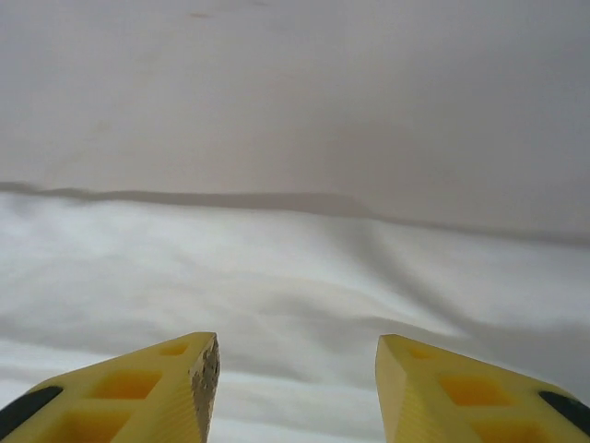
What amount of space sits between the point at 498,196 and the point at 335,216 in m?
0.084

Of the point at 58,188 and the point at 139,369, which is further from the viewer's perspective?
the point at 58,188

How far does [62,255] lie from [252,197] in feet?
0.409

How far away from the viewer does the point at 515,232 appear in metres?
0.181

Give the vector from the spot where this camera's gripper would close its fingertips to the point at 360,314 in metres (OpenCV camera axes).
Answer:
(0.034, 0.015, 0.095)

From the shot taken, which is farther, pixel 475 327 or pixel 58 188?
pixel 58 188

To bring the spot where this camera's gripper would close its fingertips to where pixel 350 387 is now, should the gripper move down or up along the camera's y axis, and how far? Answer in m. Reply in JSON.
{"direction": "down", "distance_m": 0.051}

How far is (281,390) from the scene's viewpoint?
0.625ft

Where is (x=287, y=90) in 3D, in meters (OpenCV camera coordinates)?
(-0.004, -0.078, 0.216)

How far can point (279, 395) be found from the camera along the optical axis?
190 mm

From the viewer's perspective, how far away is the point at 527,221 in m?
0.181

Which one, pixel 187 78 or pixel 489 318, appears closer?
pixel 489 318

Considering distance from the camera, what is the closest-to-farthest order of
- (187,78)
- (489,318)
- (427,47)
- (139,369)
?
(139,369), (489,318), (427,47), (187,78)

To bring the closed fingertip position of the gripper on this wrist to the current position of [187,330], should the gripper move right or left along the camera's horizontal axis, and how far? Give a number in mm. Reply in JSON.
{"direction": "left", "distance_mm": 61}

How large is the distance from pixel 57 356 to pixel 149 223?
97 mm

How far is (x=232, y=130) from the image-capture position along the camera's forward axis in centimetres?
21.9

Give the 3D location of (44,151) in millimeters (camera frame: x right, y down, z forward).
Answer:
(-166, -47, 240)

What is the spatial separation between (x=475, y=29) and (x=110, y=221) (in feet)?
0.790

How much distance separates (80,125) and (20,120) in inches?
1.82

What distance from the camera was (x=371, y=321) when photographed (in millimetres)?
188

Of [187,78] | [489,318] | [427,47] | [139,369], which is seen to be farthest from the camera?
[187,78]

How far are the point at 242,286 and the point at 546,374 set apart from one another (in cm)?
15.6

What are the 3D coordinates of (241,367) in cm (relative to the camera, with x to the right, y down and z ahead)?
(-2.8, 7.9, 19.6)

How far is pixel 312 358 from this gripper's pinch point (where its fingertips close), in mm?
104

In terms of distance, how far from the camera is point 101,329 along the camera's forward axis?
0.697ft

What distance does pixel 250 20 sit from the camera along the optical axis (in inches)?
8.97

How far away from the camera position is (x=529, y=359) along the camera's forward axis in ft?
0.564
